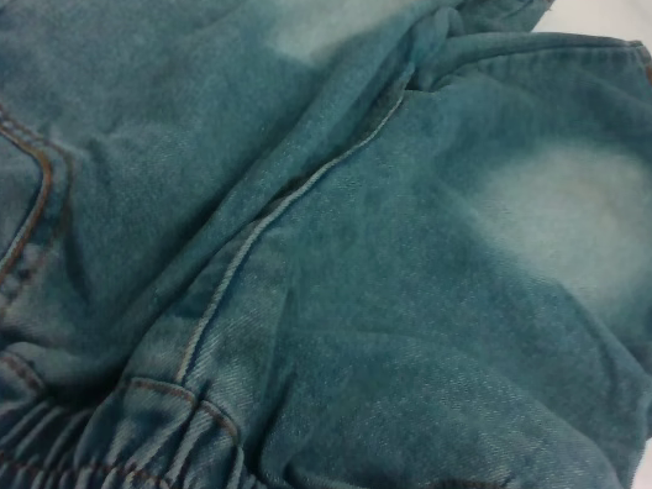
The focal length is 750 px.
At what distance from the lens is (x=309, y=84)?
1.107 feet

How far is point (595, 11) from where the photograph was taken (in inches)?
22.39

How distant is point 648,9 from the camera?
0.624m

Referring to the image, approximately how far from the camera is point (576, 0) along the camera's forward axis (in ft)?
1.830
